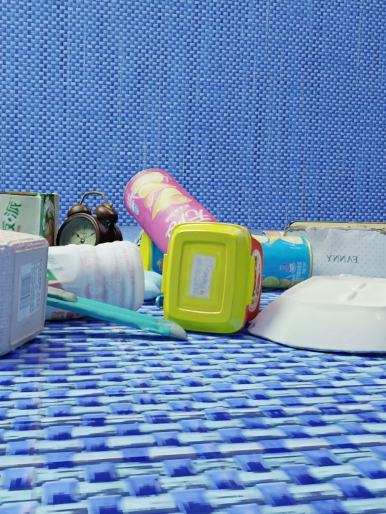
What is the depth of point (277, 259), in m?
0.789
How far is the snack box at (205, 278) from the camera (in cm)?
57.2
